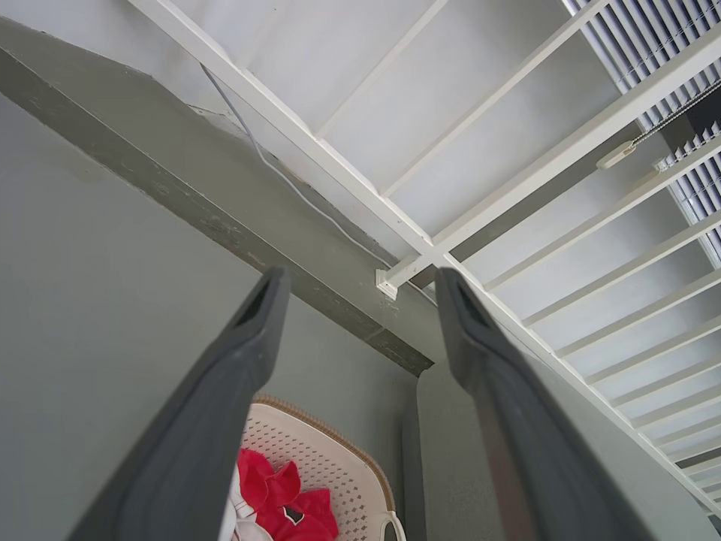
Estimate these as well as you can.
Give me the depth of pixel (86, 52). In centimeters, please. Answer: 64.9
Please report the distance between the lens and pixel (328, 80). In centimeters, please. Answer: 87.9
Are the camera and pixel (613, 330) separated by more than 300cm? (Y/N) Answer: N
What is the distance between the camera and pixel (25, 230)? In centimeters, please. Answer: 47.6
